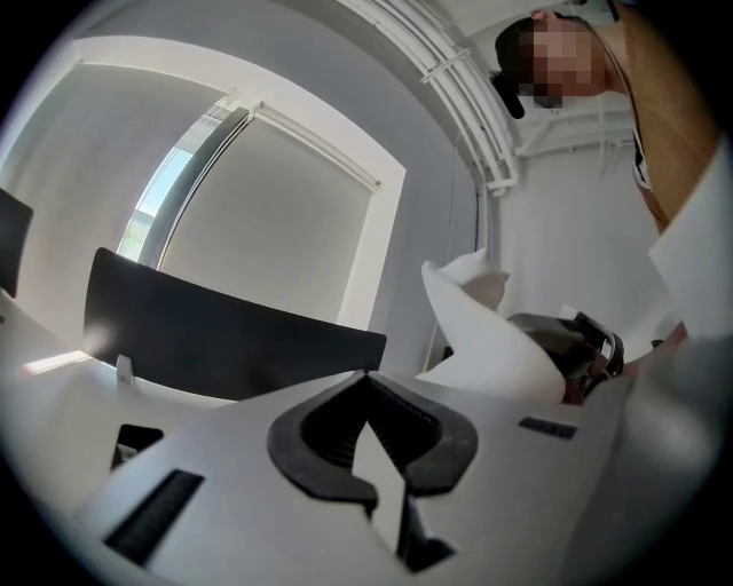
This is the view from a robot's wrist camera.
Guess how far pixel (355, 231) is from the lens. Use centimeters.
About 79 centimeters
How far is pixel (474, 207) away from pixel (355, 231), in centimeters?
About 144 centimeters
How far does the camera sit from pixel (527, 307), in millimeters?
About 1320 millimeters
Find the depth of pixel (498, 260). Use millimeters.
About 1637 millimeters
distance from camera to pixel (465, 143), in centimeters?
About 121 centimeters
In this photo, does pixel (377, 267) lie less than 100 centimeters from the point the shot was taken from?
Yes
